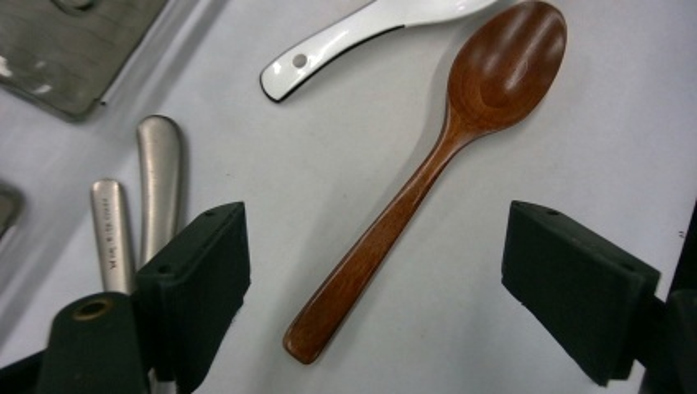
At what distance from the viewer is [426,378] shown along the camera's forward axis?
0.466ft

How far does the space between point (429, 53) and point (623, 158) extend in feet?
0.33

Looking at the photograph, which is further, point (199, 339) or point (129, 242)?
point (129, 242)

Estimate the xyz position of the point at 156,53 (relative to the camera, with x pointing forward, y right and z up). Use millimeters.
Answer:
(163, -88, 67)

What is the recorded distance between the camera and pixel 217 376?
139 mm

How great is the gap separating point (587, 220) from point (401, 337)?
9.7cm

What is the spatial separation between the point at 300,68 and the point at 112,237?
0.344 ft

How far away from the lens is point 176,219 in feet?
0.49

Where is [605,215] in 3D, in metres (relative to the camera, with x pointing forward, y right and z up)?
(0.158, 0.115, -0.008)

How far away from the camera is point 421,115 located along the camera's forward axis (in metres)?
0.16

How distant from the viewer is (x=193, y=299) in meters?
0.07

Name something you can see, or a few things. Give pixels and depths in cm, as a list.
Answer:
- wooden spoon (436, 164): 15.0 cm

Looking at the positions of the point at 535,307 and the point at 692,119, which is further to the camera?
the point at 692,119

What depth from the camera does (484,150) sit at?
0.16m

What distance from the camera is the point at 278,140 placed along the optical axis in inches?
6.23

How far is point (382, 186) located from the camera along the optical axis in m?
0.16

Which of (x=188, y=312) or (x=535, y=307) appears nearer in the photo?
(x=188, y=312)

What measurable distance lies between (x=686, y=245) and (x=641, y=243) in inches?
0.76
